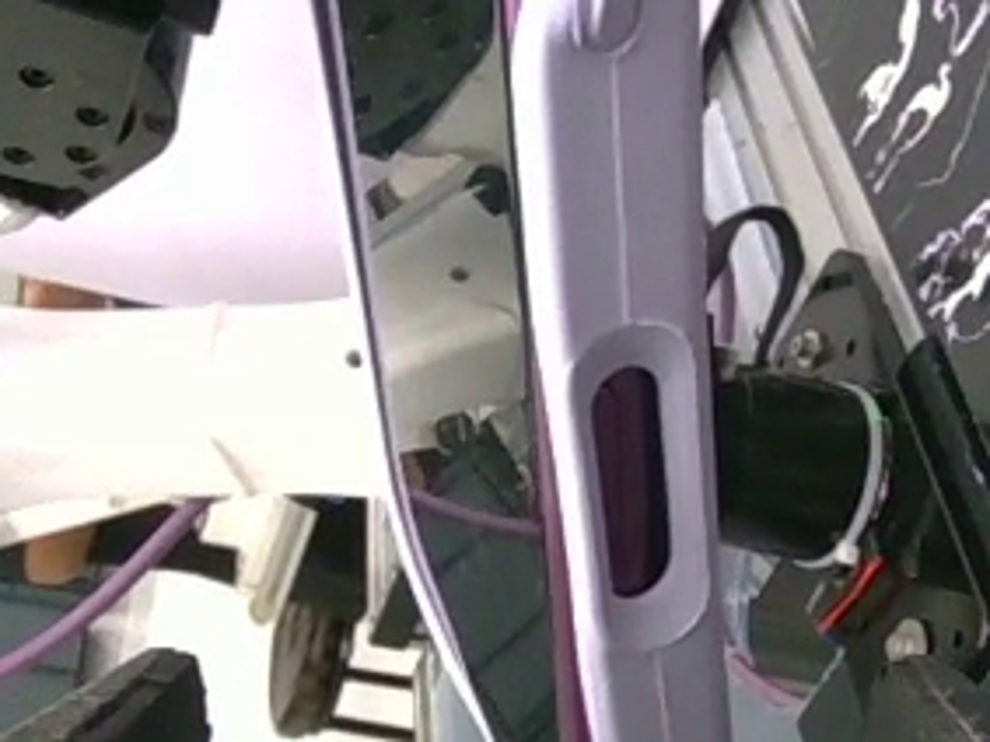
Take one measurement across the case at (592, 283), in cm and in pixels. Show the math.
Real size ≈ 1.2 cm
Opposite edges: (527, 286), (705, 280)
Size in pixels = √((705 - 527)² + (286 - 280)²) = 178 px
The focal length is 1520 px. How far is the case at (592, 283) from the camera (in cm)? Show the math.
Distance = focal length × real size / size in pixels = 1520 × 1.2 / 178 = 10.2 cm
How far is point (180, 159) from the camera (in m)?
0.743
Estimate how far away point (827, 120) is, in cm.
62.4
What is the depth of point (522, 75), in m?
0.090
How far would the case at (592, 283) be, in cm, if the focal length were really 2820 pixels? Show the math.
Distance = focal length × real size / size in pixels = 2820 × 1.2 / 178 = 19.0 cm
